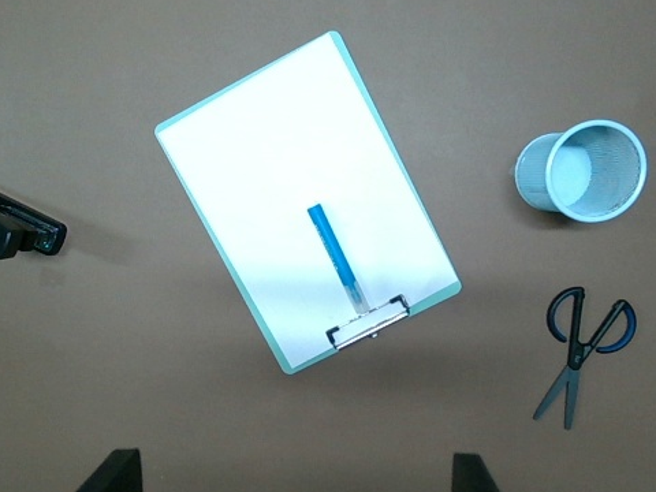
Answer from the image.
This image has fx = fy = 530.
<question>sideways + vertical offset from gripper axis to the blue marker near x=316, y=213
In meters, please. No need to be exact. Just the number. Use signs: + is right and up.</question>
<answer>[-0.01, 0.08]</answer>
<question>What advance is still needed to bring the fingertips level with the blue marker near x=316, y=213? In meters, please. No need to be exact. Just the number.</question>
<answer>0.41</answer>
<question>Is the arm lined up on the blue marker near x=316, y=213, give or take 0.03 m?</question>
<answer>Nope.</answer>
